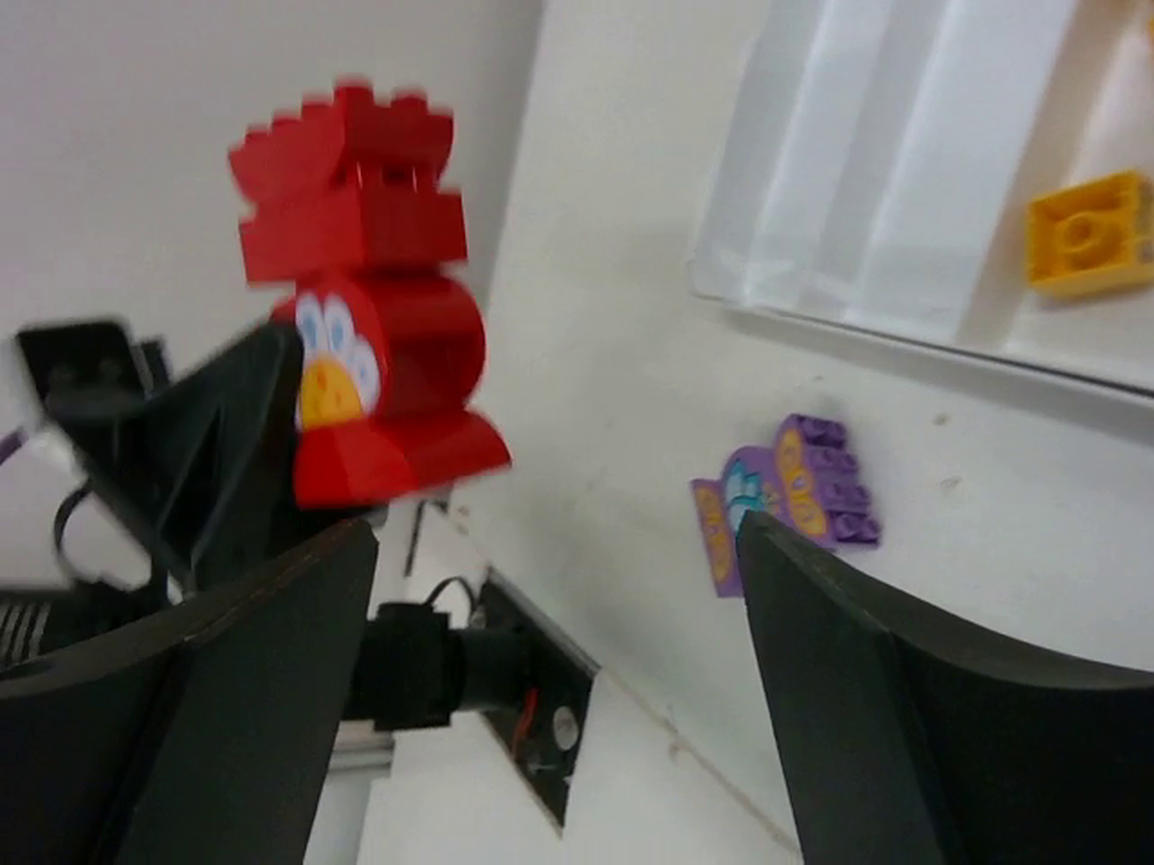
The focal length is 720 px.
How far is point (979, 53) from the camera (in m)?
0.292
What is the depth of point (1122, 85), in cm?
24.3
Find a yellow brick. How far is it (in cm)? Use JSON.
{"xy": [1088, 233], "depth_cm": 23.3}
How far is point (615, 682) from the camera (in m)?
0.463
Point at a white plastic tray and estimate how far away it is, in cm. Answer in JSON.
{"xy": [898, 127], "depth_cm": 31.7}
